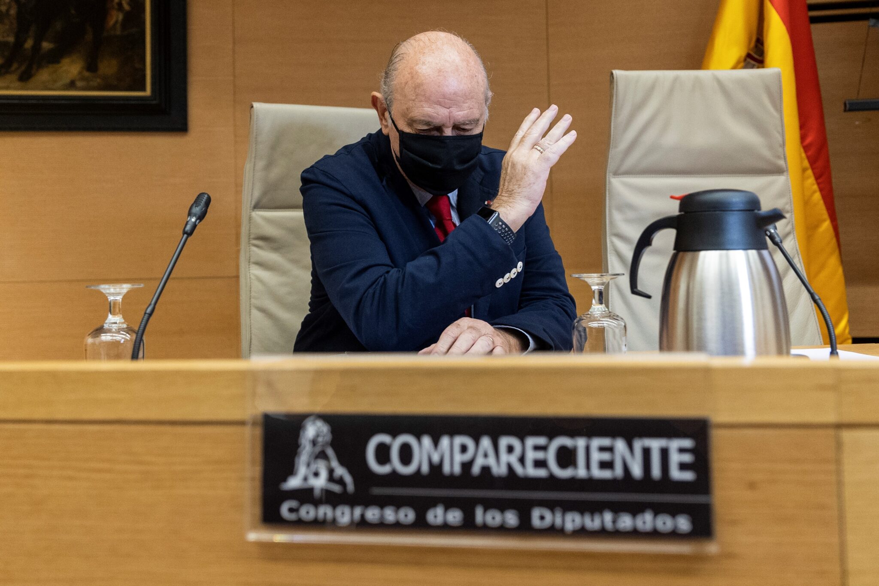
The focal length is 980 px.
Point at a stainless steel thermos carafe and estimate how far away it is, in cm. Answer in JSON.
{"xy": [720, 278], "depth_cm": 102.1}
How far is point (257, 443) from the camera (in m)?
0.828
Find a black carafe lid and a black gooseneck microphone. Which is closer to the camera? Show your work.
Black carafe lid: at (722, 221), depth ≈ 103.1 cm
Black gooseneck microphone: at (187, 232), depth ≈ 141.3 cm
Comparison: 103.1 < 141.3
Closer: black carafe lid
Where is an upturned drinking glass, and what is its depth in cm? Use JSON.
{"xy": [598, 320], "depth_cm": 139.4}
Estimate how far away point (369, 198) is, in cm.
164.9
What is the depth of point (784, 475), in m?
0.808
